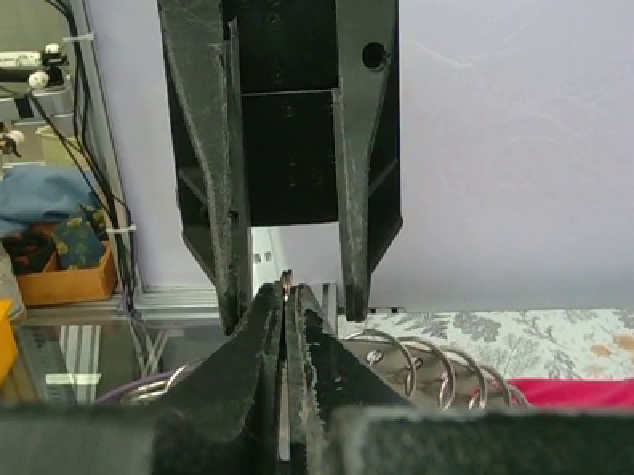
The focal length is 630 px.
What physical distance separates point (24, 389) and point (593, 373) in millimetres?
663

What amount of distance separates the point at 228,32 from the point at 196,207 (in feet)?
0.21

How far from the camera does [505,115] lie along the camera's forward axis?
2.586 ft

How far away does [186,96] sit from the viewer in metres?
0.18

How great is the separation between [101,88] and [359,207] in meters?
0.69

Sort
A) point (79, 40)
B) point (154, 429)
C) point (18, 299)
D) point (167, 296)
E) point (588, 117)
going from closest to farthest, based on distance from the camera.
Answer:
point (154, 429) → point (79, 40) → point (588, 117) → point (18, 299) → point (167, 296)

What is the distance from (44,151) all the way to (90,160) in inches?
22.44

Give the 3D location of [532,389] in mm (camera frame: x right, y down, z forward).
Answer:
(229, 162, 681)

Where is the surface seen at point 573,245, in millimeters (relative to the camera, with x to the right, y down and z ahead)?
(349, 11, 867)

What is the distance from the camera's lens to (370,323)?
828mm

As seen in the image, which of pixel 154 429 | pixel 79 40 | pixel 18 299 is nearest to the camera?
pixel 154 429

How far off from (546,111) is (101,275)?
63.3 centimetres

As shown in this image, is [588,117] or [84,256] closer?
[588,117]

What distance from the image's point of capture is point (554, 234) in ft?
2.82

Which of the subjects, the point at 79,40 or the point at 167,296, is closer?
the point at 79,40

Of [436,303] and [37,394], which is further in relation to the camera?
[436,303]

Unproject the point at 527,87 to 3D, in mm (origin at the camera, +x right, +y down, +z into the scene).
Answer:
(257, -184, 770)

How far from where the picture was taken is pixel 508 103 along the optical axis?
780mm

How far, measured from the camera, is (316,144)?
221mm

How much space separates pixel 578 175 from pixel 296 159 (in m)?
0.69

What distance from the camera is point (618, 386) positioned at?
674mm

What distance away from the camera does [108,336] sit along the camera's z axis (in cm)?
83.5

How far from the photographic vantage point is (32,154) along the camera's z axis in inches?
52.03
